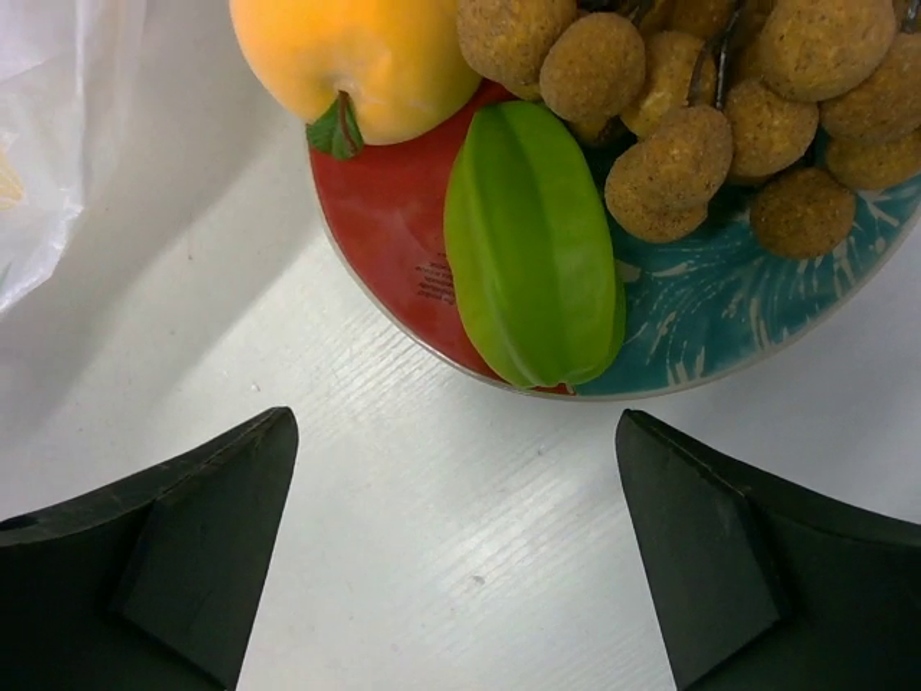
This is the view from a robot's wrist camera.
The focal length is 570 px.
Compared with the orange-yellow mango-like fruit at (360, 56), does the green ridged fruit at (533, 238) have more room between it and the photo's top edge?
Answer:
Yes
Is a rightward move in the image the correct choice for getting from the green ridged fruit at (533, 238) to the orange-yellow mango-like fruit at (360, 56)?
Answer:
No
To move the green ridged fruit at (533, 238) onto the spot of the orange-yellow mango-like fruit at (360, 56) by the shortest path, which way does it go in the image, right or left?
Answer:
Left
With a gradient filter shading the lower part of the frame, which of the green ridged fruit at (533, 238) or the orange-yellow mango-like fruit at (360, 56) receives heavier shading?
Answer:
The green ridged fruit
